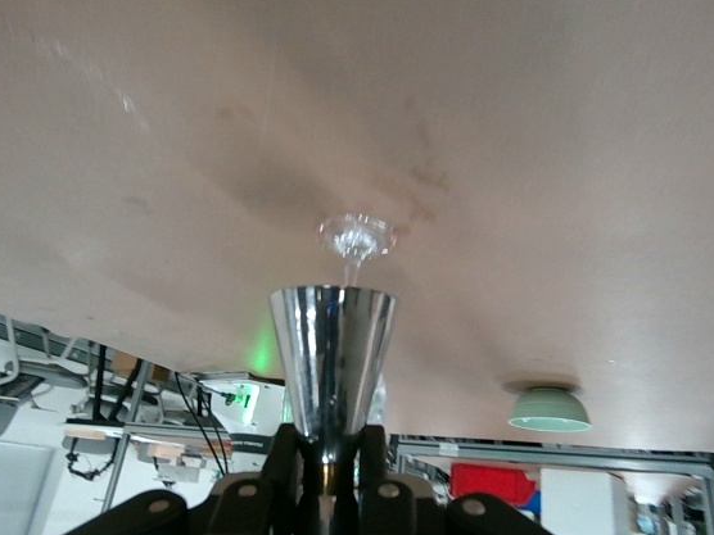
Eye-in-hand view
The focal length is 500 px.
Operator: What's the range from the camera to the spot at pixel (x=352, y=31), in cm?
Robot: About 24.3 cm.
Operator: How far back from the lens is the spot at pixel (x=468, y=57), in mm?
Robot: About 249 mm.
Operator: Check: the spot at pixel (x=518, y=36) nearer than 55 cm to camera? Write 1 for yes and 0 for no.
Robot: 1
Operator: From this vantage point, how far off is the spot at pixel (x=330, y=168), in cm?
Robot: About 34.5 cm.
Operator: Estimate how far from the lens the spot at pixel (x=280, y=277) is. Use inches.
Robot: About 20.8 in.
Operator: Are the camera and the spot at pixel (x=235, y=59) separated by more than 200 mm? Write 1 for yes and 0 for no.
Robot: 1
